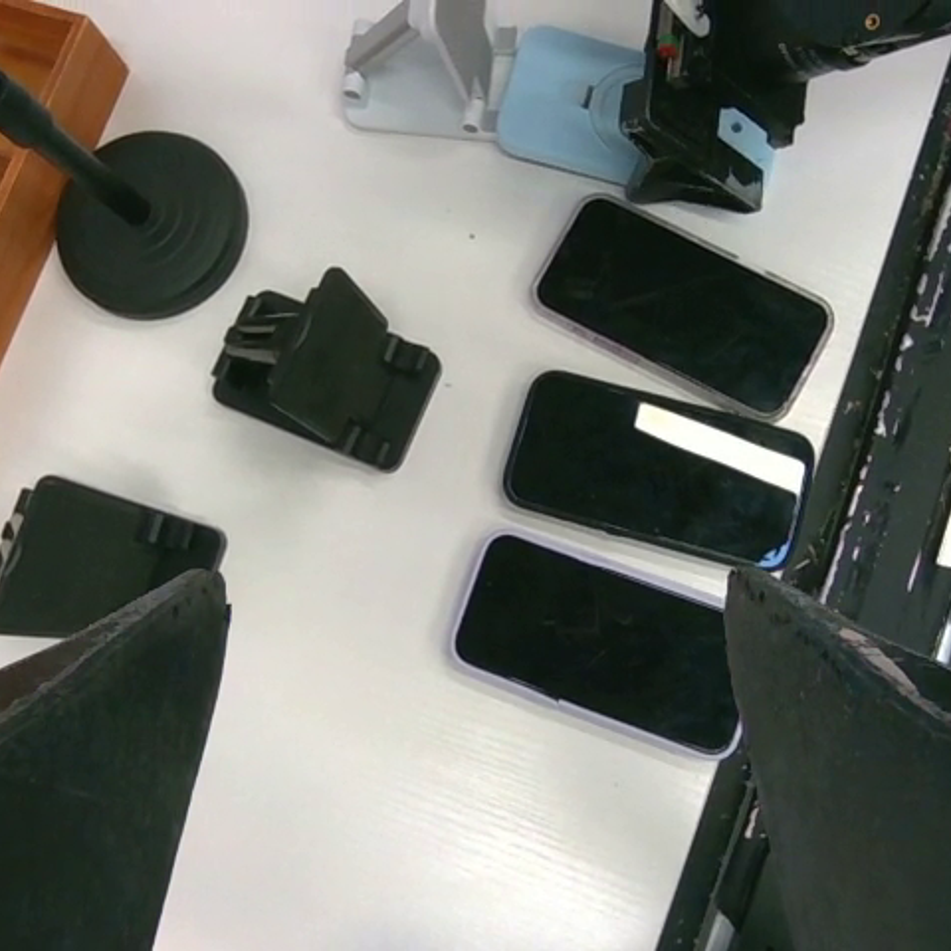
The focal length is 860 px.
If I push the phone at 712,321 from its left side, will it move toward the centre or away from the centre of the photo?
Answer:
Away from the centre
Pushing the holder at 319,375 from its right side in the image, would it travel toward the middle or the edge of the photo?
Answer:
The edge
